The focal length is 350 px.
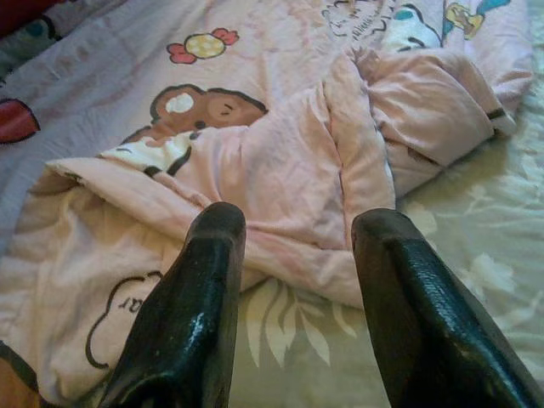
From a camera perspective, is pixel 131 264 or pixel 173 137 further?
pixel 173 137

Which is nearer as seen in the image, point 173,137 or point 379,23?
point 173,137

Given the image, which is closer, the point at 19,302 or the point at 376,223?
the point at 376,223

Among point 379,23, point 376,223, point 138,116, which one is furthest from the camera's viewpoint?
point 379,23

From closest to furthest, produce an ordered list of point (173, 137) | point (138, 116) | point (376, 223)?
1. point (376, 223)
2. point (173, 137)
3. point (138, 116)

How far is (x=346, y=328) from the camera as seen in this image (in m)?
0.316

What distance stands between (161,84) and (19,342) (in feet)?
1.199

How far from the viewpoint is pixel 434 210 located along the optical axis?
0.379m

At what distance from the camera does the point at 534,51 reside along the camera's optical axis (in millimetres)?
528

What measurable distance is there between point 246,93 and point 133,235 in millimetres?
258

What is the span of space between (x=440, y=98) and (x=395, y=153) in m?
0.081

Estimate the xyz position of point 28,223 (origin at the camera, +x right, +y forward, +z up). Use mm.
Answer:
(-257, 360, -22)

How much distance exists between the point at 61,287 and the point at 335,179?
0.912 feet

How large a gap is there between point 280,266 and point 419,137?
0.203m

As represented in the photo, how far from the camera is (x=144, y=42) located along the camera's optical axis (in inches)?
21.09

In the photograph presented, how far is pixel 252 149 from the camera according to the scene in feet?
1.193

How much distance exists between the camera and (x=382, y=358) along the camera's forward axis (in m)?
0.082

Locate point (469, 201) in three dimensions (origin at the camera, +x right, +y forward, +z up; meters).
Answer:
(0.225, 0.384, 0.002)

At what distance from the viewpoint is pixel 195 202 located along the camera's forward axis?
347mm

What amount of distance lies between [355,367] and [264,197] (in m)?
0.176

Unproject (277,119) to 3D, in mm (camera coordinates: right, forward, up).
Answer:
(7, 390, 96)

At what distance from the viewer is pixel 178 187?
1.161ft

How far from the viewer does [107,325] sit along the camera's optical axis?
0.302m
